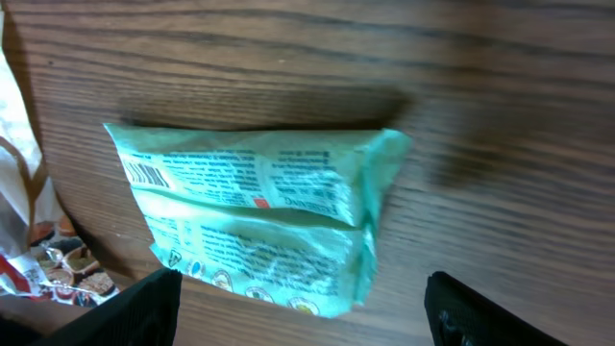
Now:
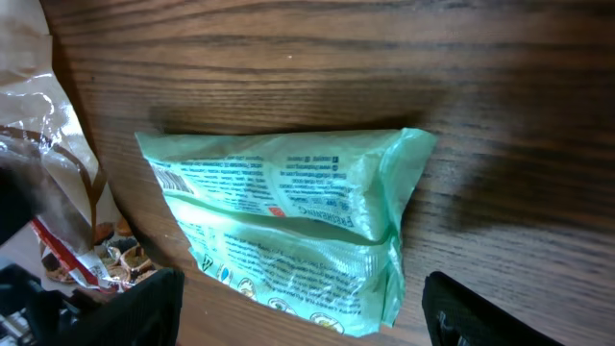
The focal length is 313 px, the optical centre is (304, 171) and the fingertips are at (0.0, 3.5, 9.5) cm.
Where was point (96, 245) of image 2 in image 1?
[33, 246]
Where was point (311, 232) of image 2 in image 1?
[295, 221]
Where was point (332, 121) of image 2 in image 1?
[316, 121]
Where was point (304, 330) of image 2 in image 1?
[265, 324]
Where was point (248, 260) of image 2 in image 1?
[226, 252]
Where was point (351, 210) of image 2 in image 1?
[337, 199]
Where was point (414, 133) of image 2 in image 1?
[394, 134]
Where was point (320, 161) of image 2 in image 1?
[312, 156]
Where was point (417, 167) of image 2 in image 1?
[395, 162]
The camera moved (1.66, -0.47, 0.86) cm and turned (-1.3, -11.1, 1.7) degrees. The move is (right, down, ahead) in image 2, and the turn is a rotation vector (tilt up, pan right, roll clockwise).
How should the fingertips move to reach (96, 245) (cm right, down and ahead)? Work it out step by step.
Match in image 1: (33, 246)
Lens distortion: small
With the camera's turn undone = (33, 246) rotated by (1.3, 11.1, -1.7) degrees = (128, 236)
Shift in x = 128 - 96 = 32 px
Pixels from centre = 128 - 304 = -176 px
Depth = (focal length × move right - pixels from centre × move ahead) / shift = (313 × 1.66 - (-176) × 0.86) / 32 = (519.58 - (-151.36)) / 32 = 670.94 / 32 = 21.0 cm
Right of the camera ≈ -14.2 cm
Down from the camera ≈ 5.0 cm
From the fingertips = (right, down, depth) - fingertips = (-14.2, 5.0, 21.0) - (0.0, 3.5, 9.5) = (-14.2, 1.5, 11.5) cm
Between the fingers? no
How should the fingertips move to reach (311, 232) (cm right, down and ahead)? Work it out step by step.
Match in image 1: (295, 221)
Lens distortion: small
With the camera's turn undone = (295, 221) rotated by (1.3, 11.1, -1.7) degrees = (357, 214)
Shift in x = 357 - 311 = 46 px
Pixels from centre = 357 - 304 = 53 px
Depth = (focal length × move right - pixels from centre × move ahead) / shift = (313 × 1.66 - 53 × 0.86) / 46 = (519.58 - 45.58) / 46 = 474 / 46 = 10.3 cm
Right of the camera = (x - centre x) × depth / focal length = (311 - 304) × 10.3 / 313 = 0.2 cm
Down from the camera = (y - centre y) × depth / focal length = (232 - 171) × 10.3 / 313 = 2.0 cm
From the fingertips = (right, down, depth) - fingertips = (0.2, 2.0, 10.3) - (0.0, 3.5, 9.5) = (0.2, -1.5, 0.8) cm
Between the fingers? maybe
